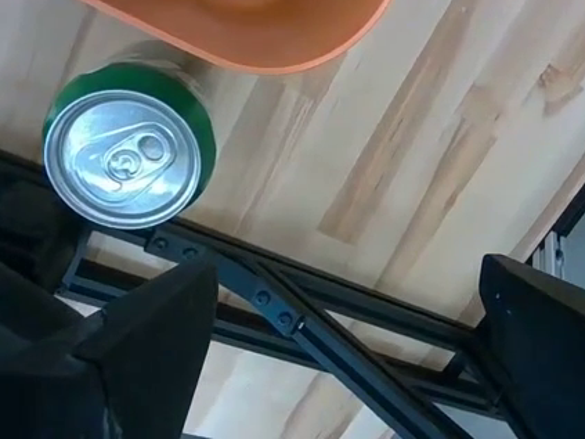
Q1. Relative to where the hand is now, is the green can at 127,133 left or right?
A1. left

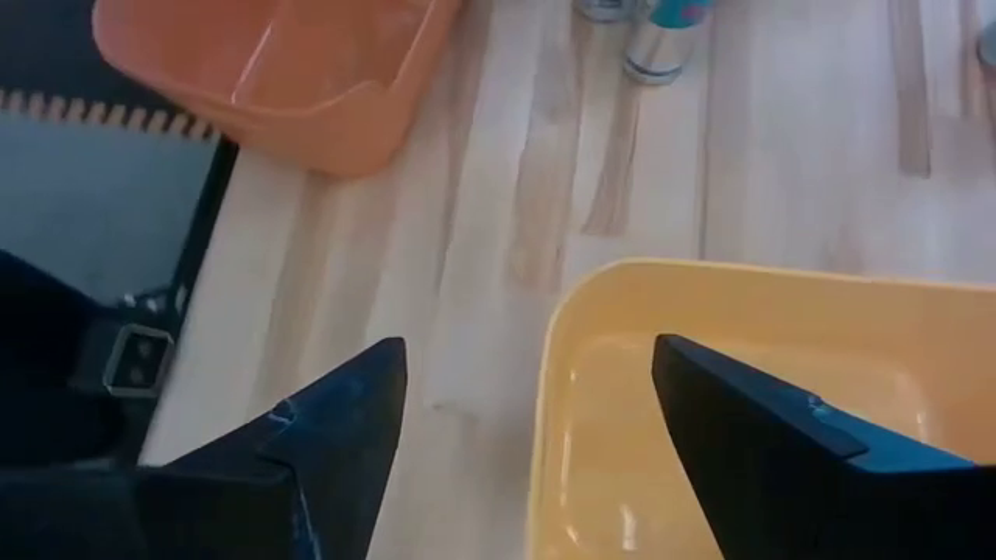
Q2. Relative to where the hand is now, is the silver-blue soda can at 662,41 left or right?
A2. right

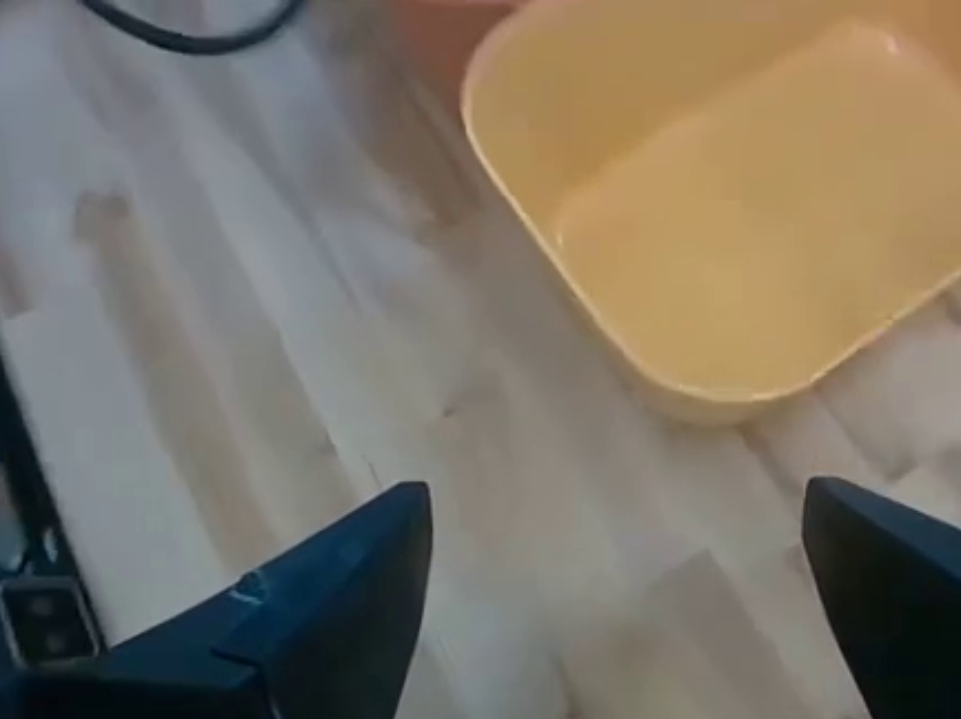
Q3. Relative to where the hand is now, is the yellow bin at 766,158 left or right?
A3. right

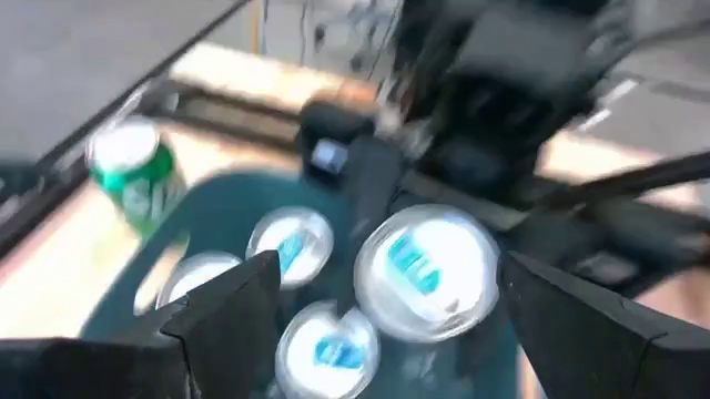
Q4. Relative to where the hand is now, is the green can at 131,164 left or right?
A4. left

